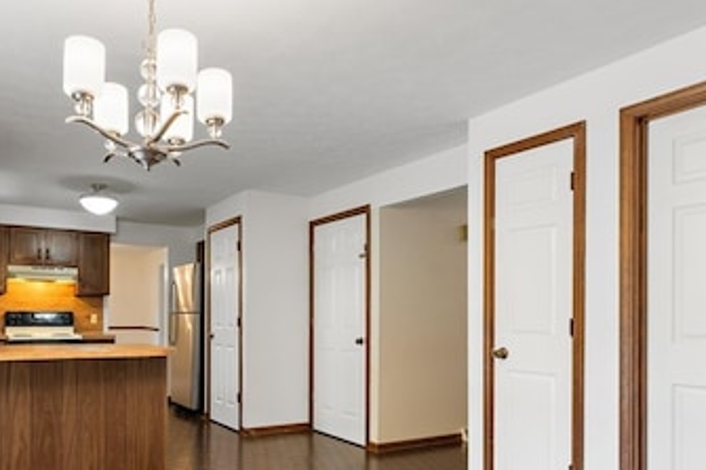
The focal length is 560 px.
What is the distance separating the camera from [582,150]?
312 cm

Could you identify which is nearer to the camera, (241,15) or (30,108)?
(241,15)

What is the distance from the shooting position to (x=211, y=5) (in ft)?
7.35

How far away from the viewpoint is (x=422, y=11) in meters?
2.44

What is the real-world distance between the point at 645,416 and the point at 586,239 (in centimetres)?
87

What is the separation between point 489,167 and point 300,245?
2.47 m

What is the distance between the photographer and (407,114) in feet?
11.8

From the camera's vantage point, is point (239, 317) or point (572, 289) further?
point (239, 317)

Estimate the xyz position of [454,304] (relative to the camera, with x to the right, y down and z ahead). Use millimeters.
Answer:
(873, 663, 5306)

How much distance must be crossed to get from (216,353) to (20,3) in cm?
416

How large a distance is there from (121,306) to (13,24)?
6923 millimetres

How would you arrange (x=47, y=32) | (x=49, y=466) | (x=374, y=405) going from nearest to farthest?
(x=47, y=32)
(x=49, y=466)
(x=374, y=405)

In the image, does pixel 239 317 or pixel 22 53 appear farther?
pixel 239 317

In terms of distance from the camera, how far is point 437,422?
16.5 ft

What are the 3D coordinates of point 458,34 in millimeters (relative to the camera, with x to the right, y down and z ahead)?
(411, -824, 2650)

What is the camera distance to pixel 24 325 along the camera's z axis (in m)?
5.50

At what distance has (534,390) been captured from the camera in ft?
10.4

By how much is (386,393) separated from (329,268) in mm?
1289

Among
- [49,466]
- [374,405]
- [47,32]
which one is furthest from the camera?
[374,405]

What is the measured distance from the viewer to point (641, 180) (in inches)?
115

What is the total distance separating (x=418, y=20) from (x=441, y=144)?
1759mm

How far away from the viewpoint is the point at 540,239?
10.7 ft

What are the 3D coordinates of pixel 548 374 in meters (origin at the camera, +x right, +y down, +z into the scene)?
(1.00, 0.75, 3.12)
